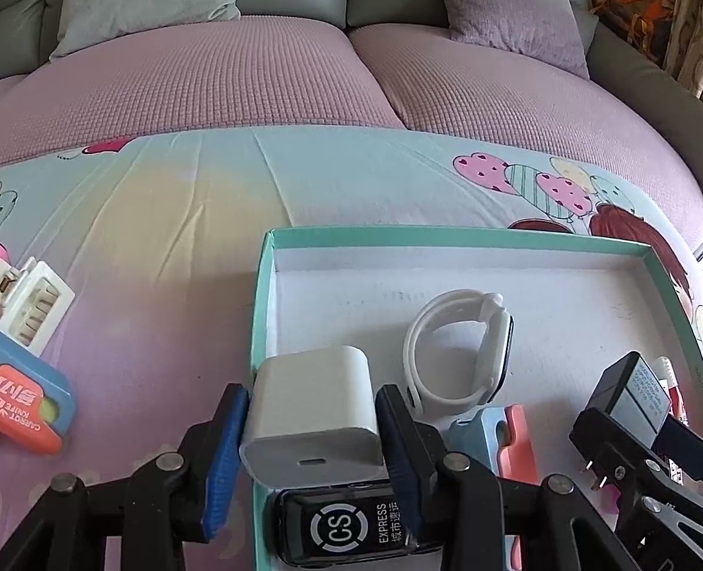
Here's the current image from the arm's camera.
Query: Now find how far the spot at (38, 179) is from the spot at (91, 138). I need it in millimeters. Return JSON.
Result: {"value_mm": 86}
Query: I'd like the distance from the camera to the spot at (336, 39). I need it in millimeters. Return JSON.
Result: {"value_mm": 550}
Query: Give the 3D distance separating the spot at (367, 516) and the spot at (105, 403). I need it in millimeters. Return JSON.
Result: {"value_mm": 129}
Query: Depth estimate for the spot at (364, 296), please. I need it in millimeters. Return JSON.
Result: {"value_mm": 187}
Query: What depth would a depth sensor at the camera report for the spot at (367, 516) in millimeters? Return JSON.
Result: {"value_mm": 103}
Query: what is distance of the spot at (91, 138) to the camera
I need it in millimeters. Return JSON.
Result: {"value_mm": 282}
